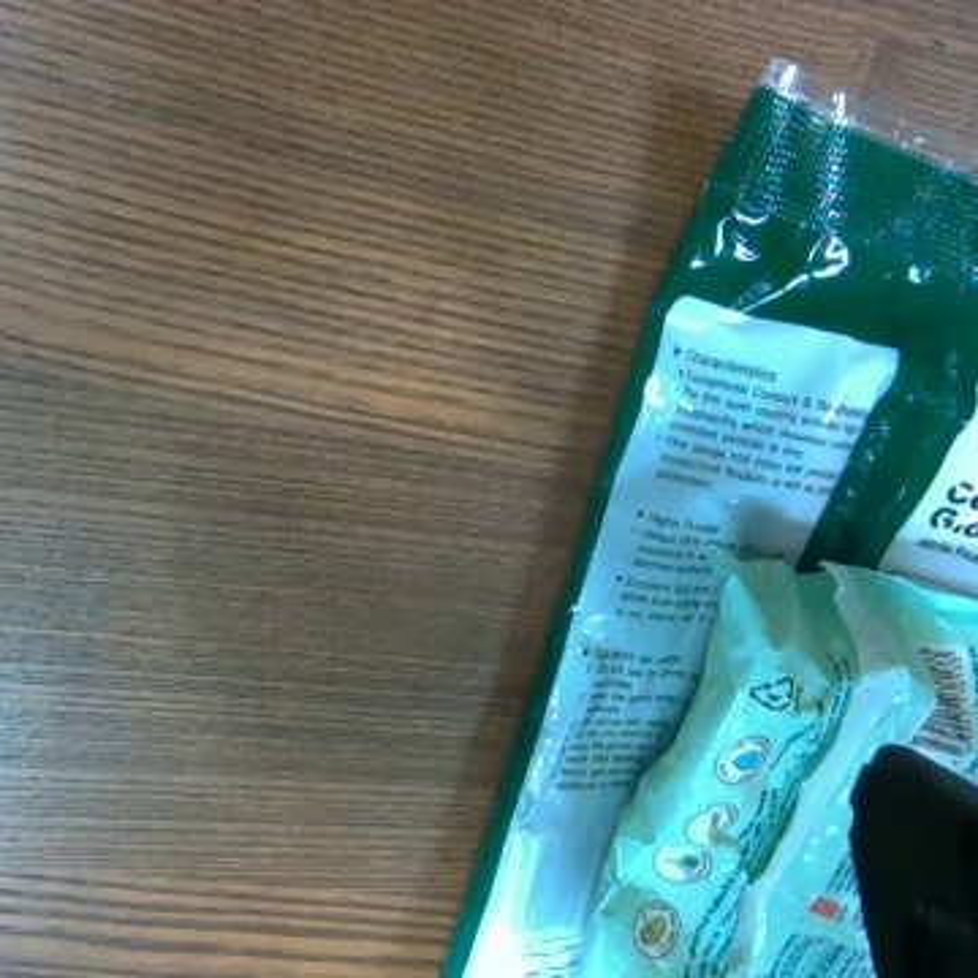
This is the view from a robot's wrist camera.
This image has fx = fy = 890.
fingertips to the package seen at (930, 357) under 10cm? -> No
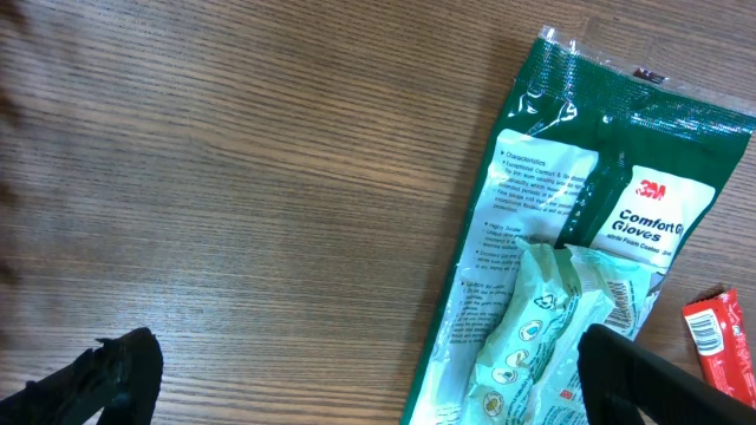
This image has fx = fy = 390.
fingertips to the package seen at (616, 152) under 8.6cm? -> No
